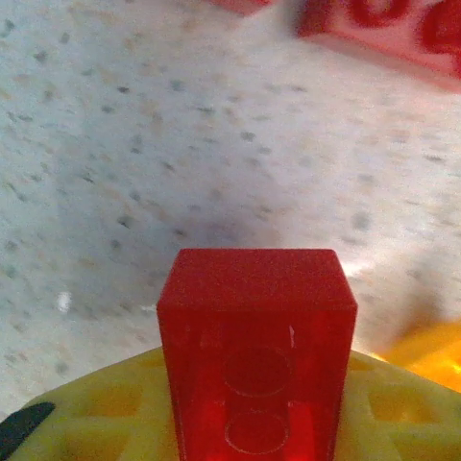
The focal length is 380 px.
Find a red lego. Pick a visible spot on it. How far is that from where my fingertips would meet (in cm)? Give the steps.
Where the fingertips would meet: pixel (256, 367), depth ≈ 9.3 cm
Red lego: pixel (256, 322), depth ≈ 5.8 cm
Forward = object depth - fingertip depth = 5.8 - 9.3 = -3.5 cm
Right of the fingertips ≈ 0.0 cm
Down from the fingertips ≈ -2.0 cm
Straight-line distance = sqrt(forward^2 + right^2 + down^2) = sqrt((-3.5)^2 + 0.0^2 + (-2.0)^2) = 4.0 cm
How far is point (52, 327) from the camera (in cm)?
10.0
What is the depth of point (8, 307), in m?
0.10
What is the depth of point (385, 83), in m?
0.09
